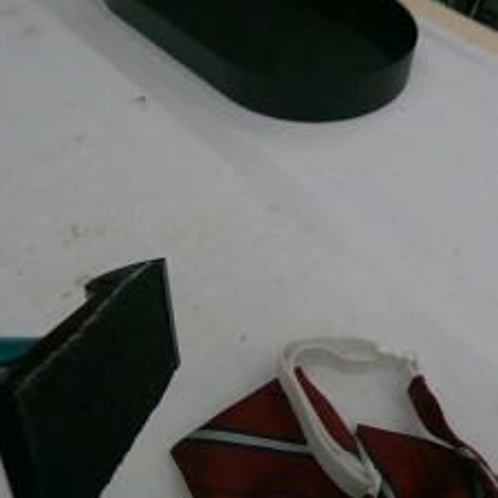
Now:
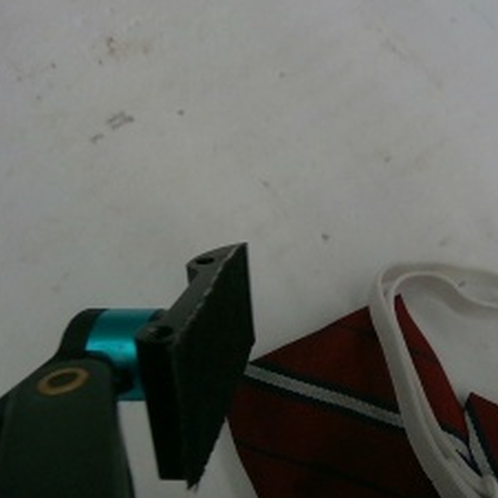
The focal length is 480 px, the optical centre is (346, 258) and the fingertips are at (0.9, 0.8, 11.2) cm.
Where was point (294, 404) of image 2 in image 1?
[229, 450]
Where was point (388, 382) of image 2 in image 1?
[296, 422]
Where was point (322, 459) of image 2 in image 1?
[255, 486]
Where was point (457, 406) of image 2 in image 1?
[348, 434]
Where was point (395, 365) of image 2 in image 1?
[298, 407]
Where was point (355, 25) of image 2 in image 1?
[250, 198]
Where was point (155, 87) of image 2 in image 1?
[109, 255]
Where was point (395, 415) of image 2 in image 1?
[305, 446]
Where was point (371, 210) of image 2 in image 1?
[273, 315]
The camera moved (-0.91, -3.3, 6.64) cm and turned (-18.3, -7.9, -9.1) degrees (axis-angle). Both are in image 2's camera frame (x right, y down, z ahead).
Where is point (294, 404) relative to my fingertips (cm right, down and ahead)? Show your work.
Same point in image 1: (229, 450)
Lens distortion: small
Corrected for the turn = (229, 450) rotated by (18.3, 7.9, 9.1) degrees = (288, 272)
Shift in y = 272 − 404 = -132 px
Pixels from centre = 272 − 258 = 14 px
Depth = (focal length × move down − pixels from centre × move ahead) / shift = (480 × (-3.3) − 14 × 6.64) / (-132) = (-1584 − 92.96) / (-132) = -1676.96 / (-132) = 12.7 cm
Right of the camera = (x − centre x) × depth / focal length = (294 − 346) × 12.7 / 480 = -1.4 cm
Down from the camera = (y − centre y) × depth / focal length = (404 − 258) × 12.7 / 480 = 3.9 cm
From the fingertips = (right, down, depth) − fingertips = (-1.4, 3.9, 12.7) − (0.9, 0.8, 11.2) = (-2.3, 3.1, 1.5) cm
If I closed now, would that point be between the fingertips? no
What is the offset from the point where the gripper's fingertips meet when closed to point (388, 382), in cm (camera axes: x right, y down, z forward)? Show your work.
Same point in image 1: (296, 422)
Lens distortion: small
Corrected for the turn = (296, 422) rotated by (18.3, 7.9, 9.1) degrees = (352, 258)
Shift in y = 258 − 382 = -124 px
Pixels from centre = 258 − 258 = 0 px
Depth = (focal length × move down − pixels from centre × move ahead) / shift = (480 × (-3.3) − 0 × 6.64) / (-124) = (-1584 − 0) / (-124) = -1584 / (-124) = 12.8 cm
Right of the camera = (x − centre x) × depth / focal length = (388 − 346) × 12.8 / 480 = 1.1 cm
Down from the camera = (y − centre y) × depth / focal length = (382 − 258) × 12.8 / 480 = 3.3 cm
From the fingertips = (right, down, depth) − fingertips = (1.1, 3.3, 12.8) − (0.9, 0.8, 11.2) = (0.2, 2.5, 1.6) cm
If I closed now, would that point be between the fingertips? no
